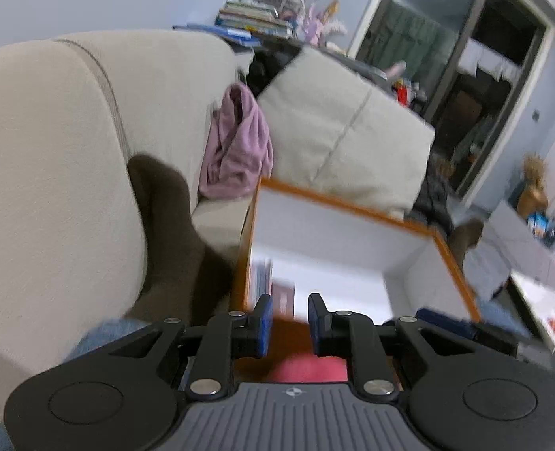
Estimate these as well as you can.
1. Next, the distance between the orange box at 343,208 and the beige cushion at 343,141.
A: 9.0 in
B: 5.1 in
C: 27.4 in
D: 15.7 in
A
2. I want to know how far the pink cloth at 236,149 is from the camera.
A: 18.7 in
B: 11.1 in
A
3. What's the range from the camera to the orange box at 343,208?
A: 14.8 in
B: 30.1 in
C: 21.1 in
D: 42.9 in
A
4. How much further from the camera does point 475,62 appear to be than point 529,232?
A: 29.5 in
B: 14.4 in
B
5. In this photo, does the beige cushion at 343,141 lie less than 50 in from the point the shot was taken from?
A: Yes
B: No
A
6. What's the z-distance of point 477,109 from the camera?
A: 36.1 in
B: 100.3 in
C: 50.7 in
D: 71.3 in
B
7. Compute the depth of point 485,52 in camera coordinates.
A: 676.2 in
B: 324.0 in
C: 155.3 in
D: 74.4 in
D
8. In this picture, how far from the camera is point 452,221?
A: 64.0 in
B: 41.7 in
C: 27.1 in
C
